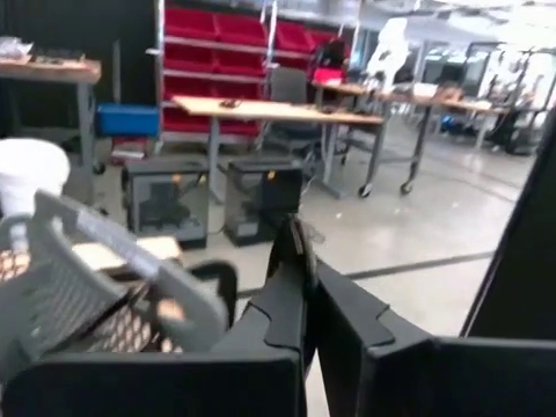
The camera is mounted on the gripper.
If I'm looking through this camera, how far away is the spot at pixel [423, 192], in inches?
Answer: 178 inches
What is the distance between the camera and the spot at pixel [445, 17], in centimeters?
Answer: 563 centimeters
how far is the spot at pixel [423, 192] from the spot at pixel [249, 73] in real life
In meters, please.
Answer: 2.59 meters
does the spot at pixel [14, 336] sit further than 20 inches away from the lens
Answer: no
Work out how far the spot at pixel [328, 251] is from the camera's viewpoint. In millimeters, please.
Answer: 2848 millimeters
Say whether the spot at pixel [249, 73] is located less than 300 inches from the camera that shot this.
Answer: yes
